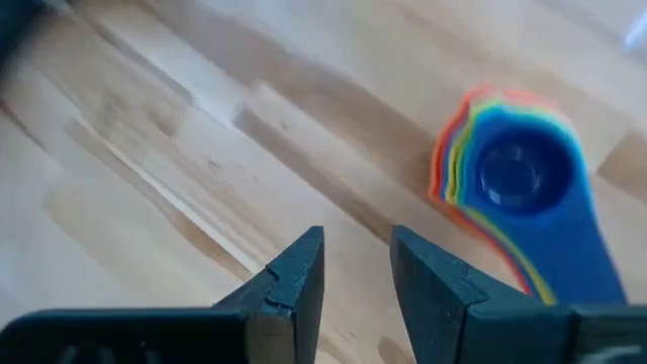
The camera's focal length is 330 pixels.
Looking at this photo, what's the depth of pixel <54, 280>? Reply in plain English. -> That's 0.306 m.
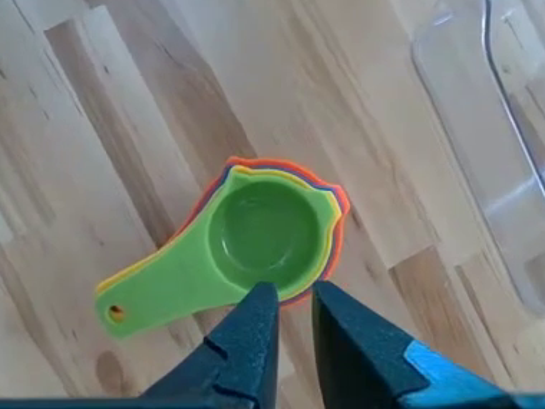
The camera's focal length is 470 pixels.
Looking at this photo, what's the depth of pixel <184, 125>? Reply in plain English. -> That's 0.313 m.
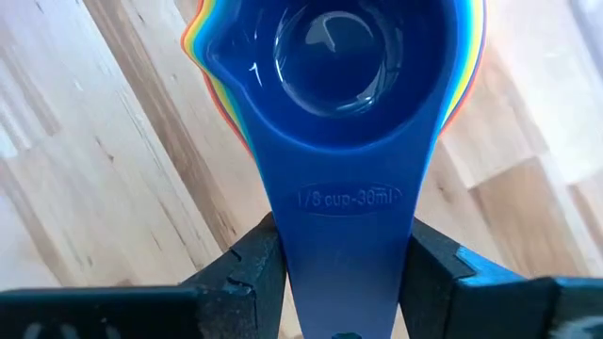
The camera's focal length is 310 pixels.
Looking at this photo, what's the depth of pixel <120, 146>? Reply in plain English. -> That's 0.170 m.
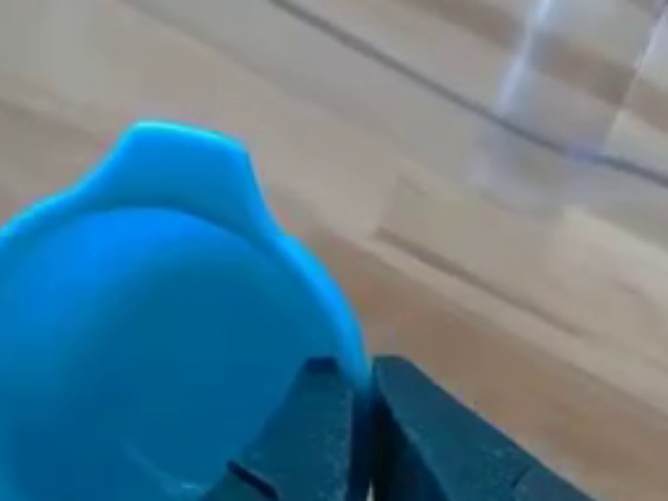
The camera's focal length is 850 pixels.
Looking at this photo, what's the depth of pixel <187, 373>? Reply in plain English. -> That's 0.118 m.
